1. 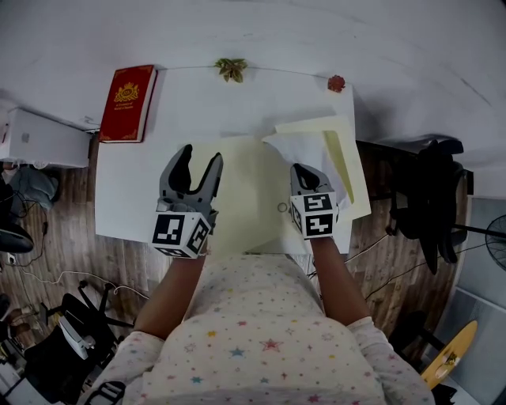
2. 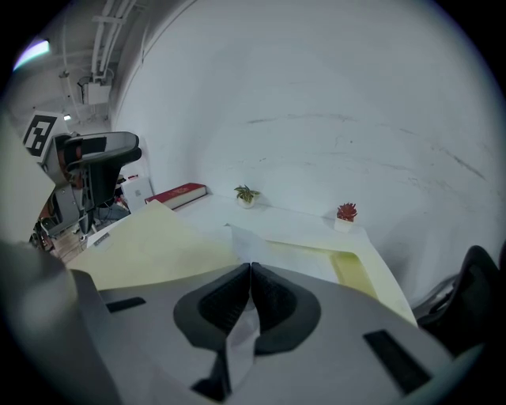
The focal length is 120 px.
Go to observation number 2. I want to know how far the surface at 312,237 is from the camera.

around 29.6 cm

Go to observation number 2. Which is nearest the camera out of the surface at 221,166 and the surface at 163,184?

the surface at 221,166

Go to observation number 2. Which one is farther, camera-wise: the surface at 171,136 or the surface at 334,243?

the surface at 171,136

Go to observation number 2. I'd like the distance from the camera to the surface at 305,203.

around 38.5 cm

